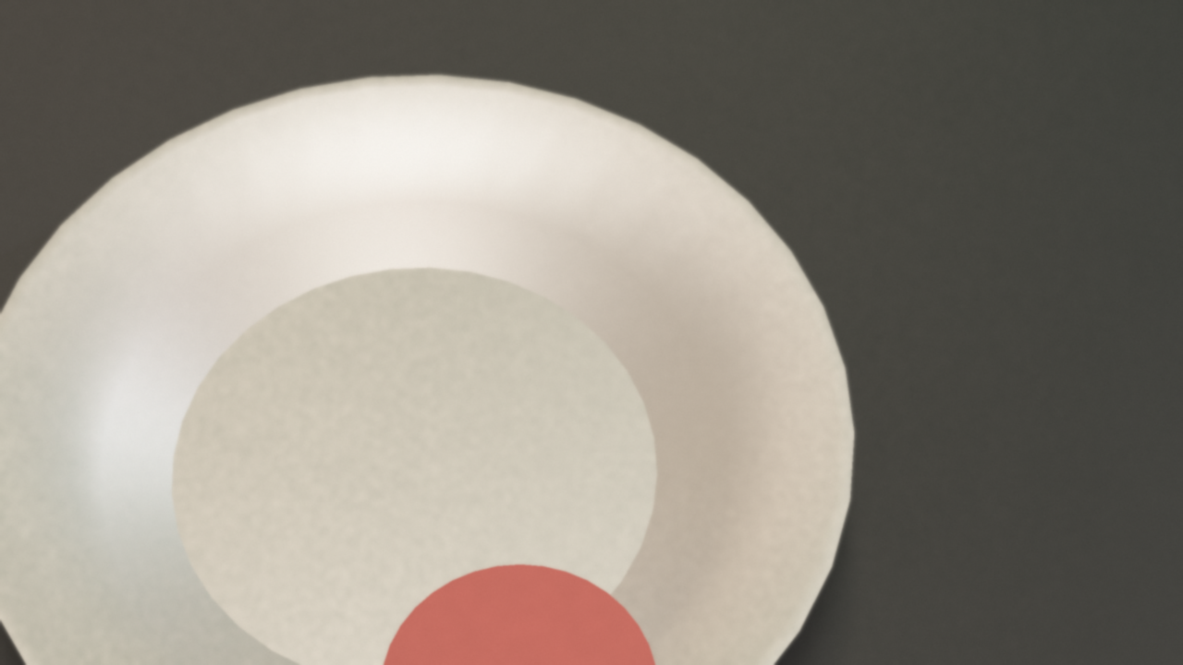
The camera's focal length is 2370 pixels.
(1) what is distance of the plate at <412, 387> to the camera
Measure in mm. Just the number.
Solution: 476
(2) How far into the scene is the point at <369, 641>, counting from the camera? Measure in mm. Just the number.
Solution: 445
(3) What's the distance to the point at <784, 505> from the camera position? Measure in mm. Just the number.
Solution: 448
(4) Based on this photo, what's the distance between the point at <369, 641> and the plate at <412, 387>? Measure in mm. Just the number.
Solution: 57
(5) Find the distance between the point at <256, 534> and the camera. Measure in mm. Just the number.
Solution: 457
